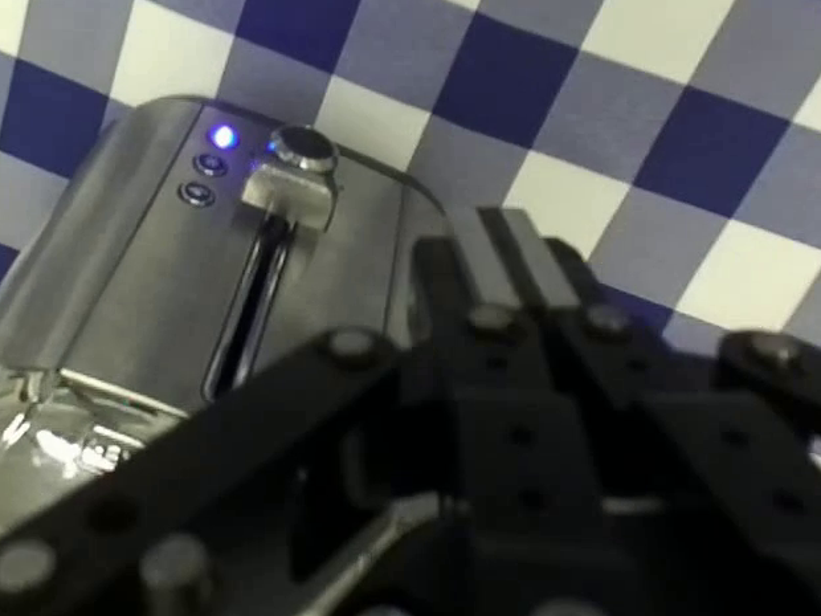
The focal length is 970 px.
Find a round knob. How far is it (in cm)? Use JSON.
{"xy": [302, 149], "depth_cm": 34.5}
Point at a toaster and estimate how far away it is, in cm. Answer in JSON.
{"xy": [232, 231], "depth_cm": 31.1}
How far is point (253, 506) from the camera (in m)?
0.096
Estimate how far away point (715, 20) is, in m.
0.352
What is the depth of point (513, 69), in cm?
37.1
